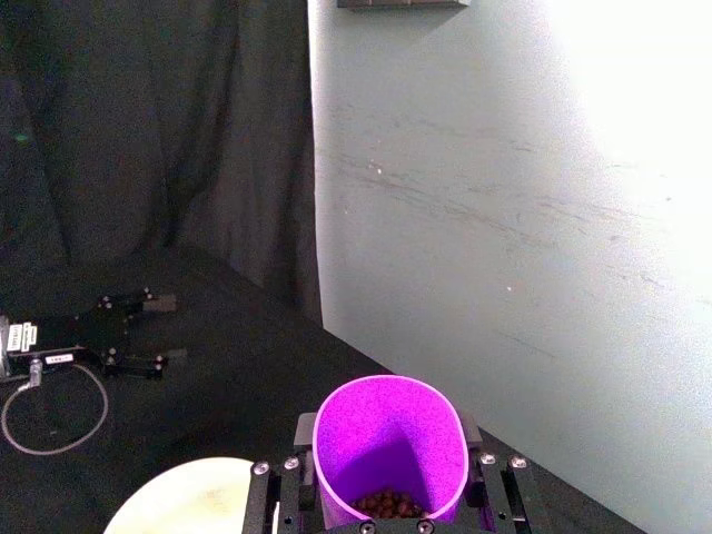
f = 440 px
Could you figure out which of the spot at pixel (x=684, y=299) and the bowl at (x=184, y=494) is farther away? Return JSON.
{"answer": "spot at pixel (x=684, y=299)"}

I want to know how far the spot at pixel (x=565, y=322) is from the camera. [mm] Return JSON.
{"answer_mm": 702}

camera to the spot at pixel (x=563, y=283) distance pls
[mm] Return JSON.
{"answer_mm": 687}

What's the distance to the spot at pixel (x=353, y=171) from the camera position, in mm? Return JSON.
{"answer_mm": 941}

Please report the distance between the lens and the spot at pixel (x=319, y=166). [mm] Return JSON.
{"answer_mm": 1011}

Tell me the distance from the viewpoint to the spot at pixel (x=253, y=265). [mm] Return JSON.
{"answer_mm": 1016}

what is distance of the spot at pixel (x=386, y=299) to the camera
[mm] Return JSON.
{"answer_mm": 974}

